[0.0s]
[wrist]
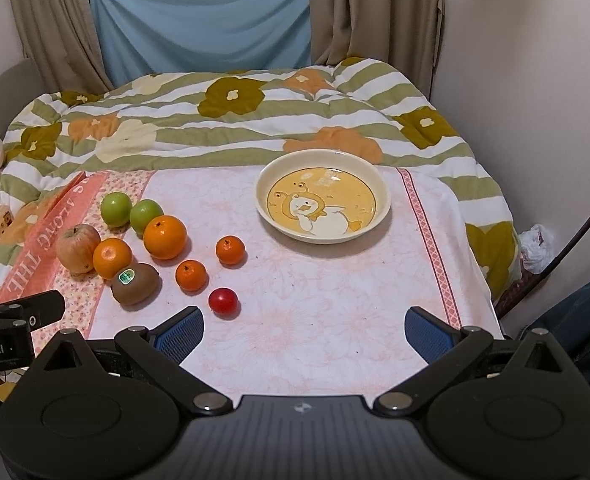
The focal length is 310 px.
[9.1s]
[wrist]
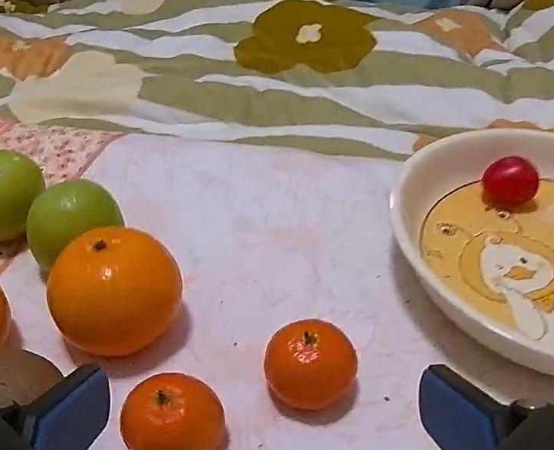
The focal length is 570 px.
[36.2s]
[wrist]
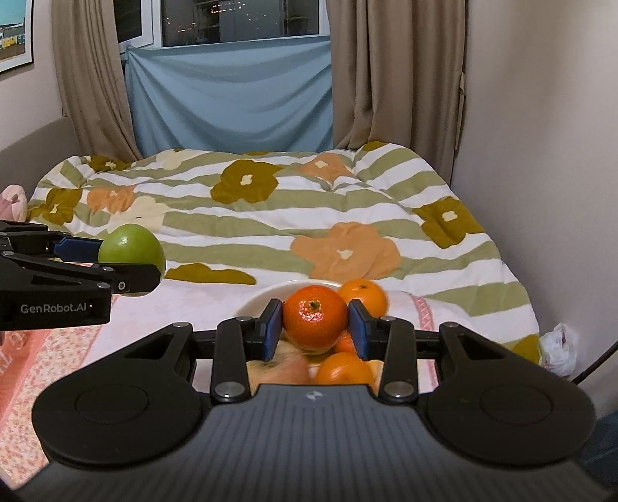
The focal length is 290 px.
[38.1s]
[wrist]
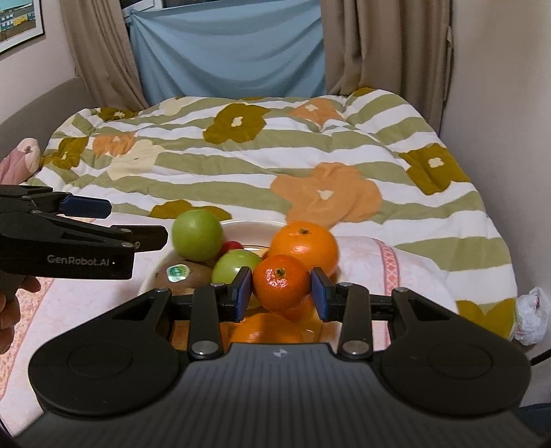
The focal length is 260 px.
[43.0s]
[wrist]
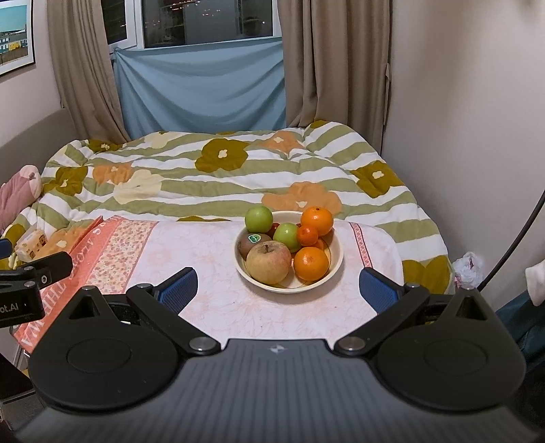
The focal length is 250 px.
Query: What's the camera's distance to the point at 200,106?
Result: Roughly 60.0in.
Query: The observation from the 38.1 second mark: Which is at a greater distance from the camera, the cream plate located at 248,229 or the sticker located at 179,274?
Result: Farther: the cream plate
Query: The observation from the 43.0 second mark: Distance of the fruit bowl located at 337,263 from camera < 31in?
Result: yes
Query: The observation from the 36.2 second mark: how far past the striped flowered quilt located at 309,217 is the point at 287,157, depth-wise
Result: by 15.5in
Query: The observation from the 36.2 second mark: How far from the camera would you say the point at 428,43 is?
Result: It's about 38.9in away.
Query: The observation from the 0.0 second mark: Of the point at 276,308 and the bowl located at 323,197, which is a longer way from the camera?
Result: The bowl located at 323,197 is deeper.
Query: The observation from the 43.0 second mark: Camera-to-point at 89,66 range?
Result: It's 41.7in away.
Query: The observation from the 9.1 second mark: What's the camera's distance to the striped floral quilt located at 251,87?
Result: Approximately 33.9in.
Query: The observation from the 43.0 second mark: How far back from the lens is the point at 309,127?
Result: Roughly 54.0in.
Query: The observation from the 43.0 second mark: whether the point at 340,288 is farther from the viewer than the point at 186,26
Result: no
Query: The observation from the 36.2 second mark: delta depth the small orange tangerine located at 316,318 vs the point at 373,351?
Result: Close to 1.3in.
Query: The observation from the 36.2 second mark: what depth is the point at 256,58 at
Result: Around 48.0in.
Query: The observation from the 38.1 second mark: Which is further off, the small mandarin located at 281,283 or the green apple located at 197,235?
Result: It would be the green apple.
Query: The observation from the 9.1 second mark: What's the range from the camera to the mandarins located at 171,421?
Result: Looks like 7.7in.
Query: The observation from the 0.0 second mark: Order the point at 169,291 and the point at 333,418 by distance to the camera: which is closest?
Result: The closer one is the point at 333,418.
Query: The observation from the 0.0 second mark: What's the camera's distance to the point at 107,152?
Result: 36.0in or so.
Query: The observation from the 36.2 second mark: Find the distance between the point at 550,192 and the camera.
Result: The camera is 25.8in from the point at 550,192.
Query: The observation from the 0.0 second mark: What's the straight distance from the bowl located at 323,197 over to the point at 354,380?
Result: ~10.8in
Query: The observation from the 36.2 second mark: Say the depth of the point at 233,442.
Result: About 1.6in from the camera.
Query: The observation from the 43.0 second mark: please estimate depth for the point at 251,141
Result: 47.9in.
